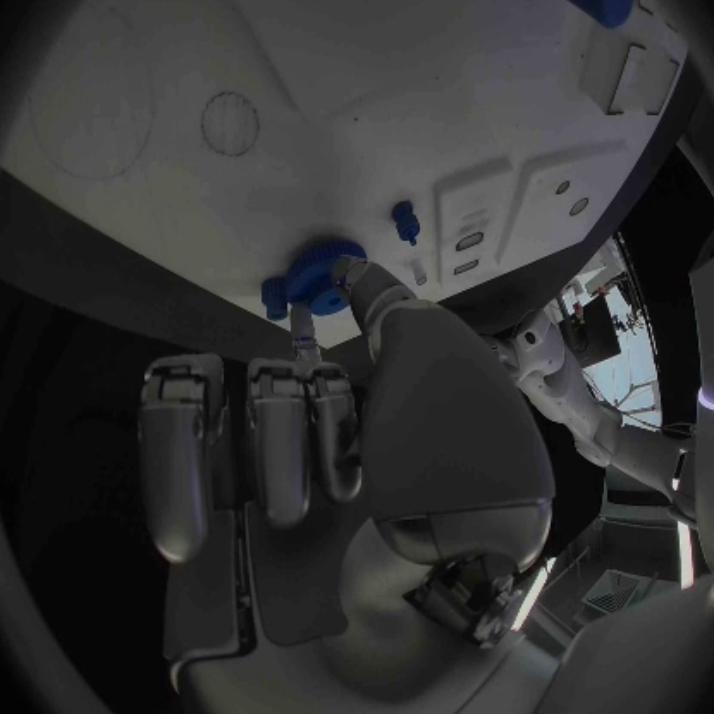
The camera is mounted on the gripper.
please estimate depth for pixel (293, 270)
approximately 142 mm

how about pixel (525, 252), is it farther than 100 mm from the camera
yes

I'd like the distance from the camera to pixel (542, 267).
approximately 261 mm

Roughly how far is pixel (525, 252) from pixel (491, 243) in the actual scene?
approximately 74 mm

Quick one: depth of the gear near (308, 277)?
approximately 140 mm

